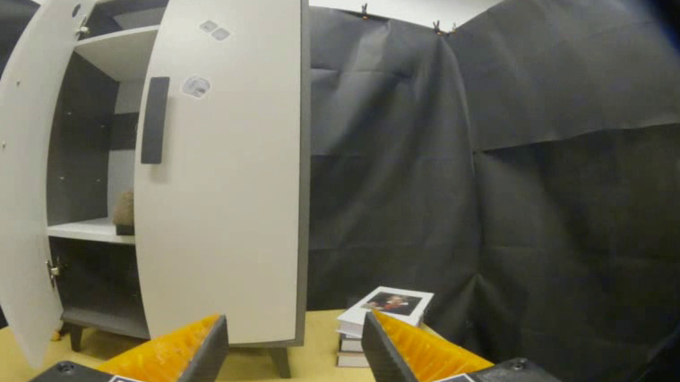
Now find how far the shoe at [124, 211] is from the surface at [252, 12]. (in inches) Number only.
17.3
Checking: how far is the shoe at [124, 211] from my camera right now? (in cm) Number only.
34.9
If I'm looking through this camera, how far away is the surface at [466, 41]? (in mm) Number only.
993
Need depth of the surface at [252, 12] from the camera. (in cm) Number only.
39.5
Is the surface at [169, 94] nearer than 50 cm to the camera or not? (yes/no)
yes
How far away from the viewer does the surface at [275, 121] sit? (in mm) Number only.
416
